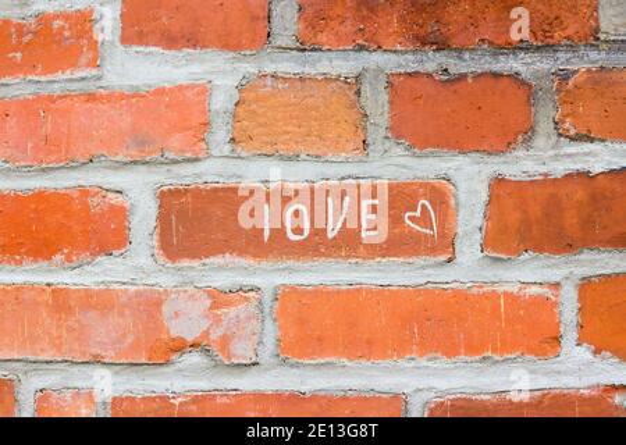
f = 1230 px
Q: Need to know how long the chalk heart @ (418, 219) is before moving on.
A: 1.3 inches
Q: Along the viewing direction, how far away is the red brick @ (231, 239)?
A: 38.6 inches
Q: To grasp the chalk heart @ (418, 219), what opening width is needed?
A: 0.8 inches
